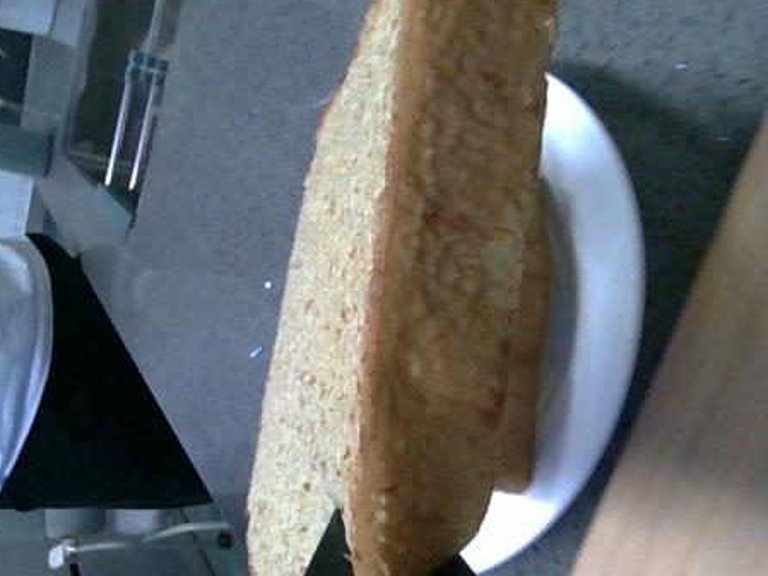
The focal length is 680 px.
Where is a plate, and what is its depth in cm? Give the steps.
Location: (597, 282)
Opposite edges: (533, 543), (607, 133)
Size in pixels = sqrt((607 - 533)^2 + (543 - 133)^2) = 417 px
Actual size ≈ 12.2 cm
Distance = focal length * actual size / size in pixels = 680 * 12.2 / 417 = 19.9 cm
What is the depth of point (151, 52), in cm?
74.2
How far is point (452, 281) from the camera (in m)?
0.072
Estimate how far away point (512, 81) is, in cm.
7.3
